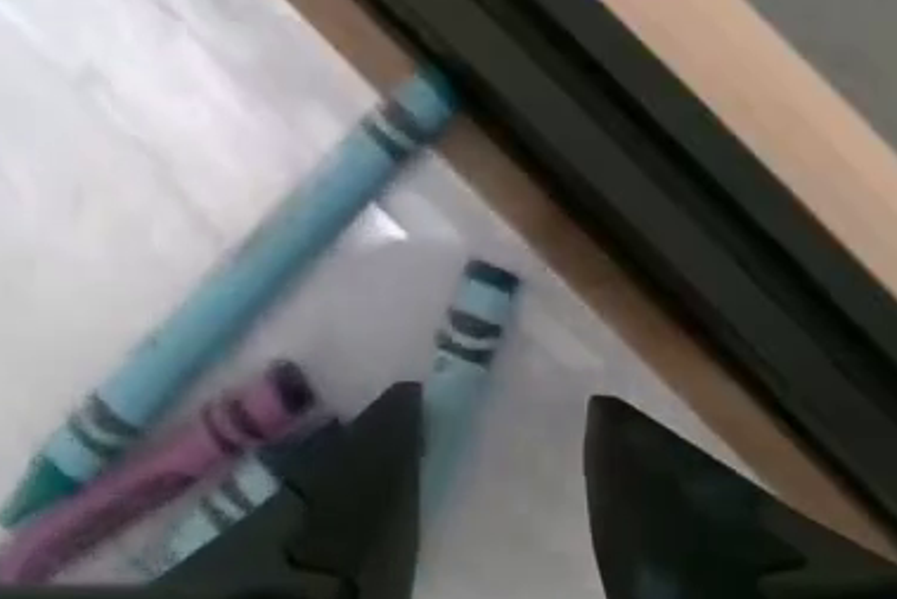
- What left/right and up/down correction puts the long blue crayon at pixel (247, 271) dead ahead of the jaws (centimeters)?
= 3.8 left, 1.9 up
- From the tips of the fingers, how far forward along the approach axis is the long blue crayon at pixel (247, 271) (centimeters)? Leave out the unit.
= 1.5
